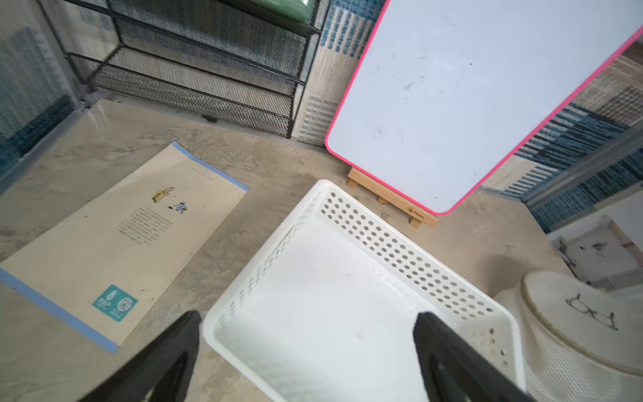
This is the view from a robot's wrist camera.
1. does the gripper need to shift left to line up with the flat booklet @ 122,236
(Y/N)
Y.
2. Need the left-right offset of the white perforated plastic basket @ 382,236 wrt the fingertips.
Right by 11.0 cm.
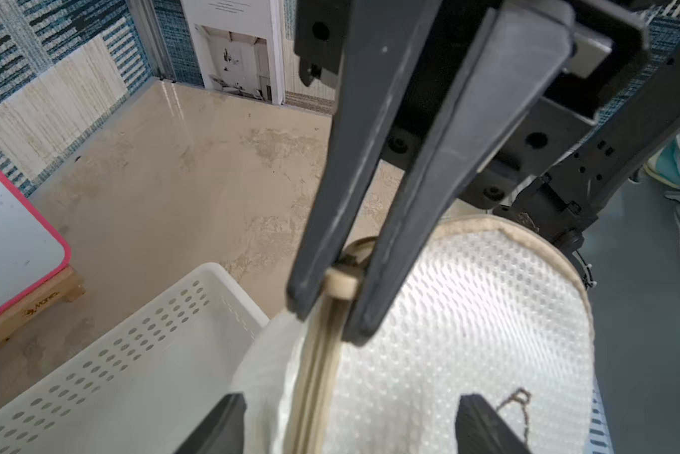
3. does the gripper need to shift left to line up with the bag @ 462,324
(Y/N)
N.
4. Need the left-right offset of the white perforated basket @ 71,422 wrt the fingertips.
Left by 27.9 cm.
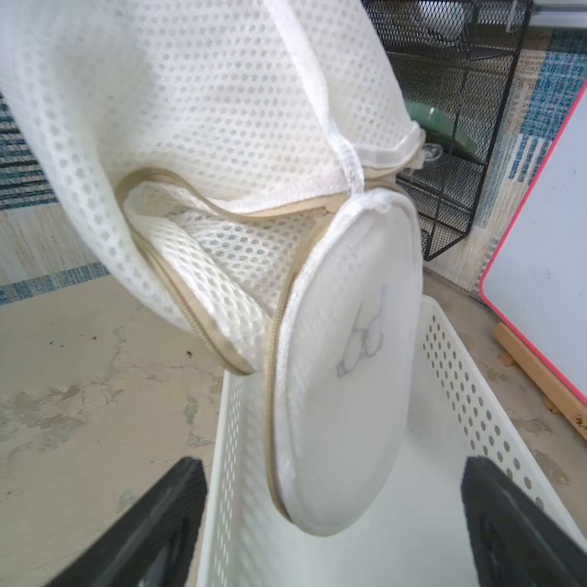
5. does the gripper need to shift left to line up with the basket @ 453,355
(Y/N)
N.
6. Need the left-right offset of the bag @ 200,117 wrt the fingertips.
Left by 5.7 cm.
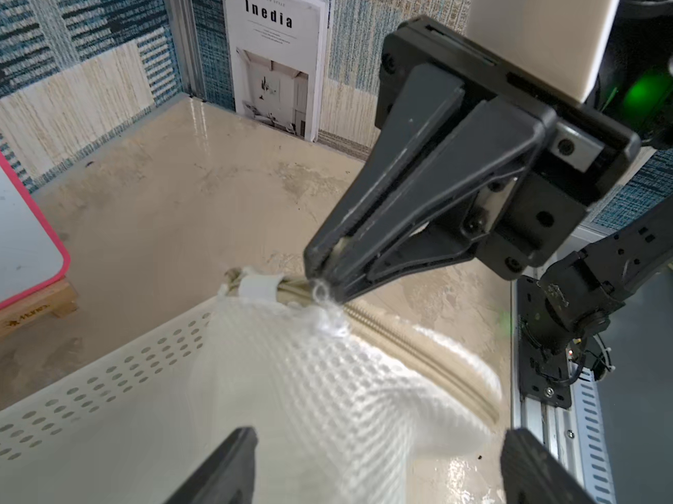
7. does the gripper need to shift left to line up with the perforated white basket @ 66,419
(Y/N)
Y.
